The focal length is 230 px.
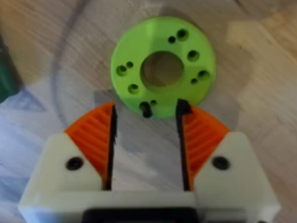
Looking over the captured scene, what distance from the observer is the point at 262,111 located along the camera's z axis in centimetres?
23.5

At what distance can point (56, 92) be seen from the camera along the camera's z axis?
0.231 m

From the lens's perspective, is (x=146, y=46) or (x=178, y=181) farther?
(x=178, y=181)

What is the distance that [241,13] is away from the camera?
198 millimetres

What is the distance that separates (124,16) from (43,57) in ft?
0.284

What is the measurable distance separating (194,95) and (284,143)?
12.0cm

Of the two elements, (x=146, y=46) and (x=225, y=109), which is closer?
(x=146, y=46)

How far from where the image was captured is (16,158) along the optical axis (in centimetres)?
26.6

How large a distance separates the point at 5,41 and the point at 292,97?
11.00 inches

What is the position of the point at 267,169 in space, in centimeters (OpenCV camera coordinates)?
(13.4, 6.5, 26.6)

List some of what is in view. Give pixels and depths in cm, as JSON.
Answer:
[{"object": "small black screw", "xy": [147, 109], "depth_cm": 20.8}]

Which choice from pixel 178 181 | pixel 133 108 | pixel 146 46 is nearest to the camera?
pixel 146 46

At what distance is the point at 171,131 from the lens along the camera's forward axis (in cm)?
24.7

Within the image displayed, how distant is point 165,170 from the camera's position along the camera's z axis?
0.270m

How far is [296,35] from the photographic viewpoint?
20.4 cm

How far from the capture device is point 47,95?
0.763 ft

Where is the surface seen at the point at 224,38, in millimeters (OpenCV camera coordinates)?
(68, -65, 207)

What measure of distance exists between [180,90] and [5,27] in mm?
169
